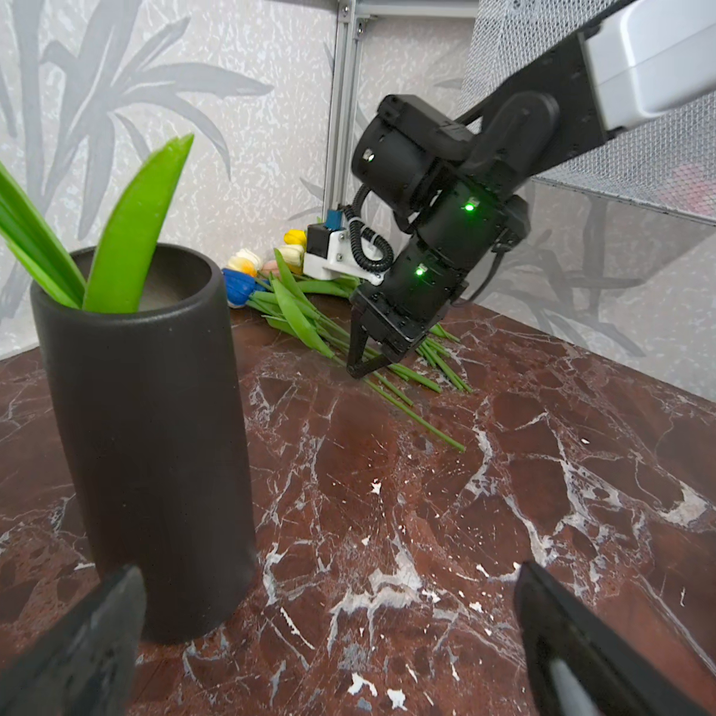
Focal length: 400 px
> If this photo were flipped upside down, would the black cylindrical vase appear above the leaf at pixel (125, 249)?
yes
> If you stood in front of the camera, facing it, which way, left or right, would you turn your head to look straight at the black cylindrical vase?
right
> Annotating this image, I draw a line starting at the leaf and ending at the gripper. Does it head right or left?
right
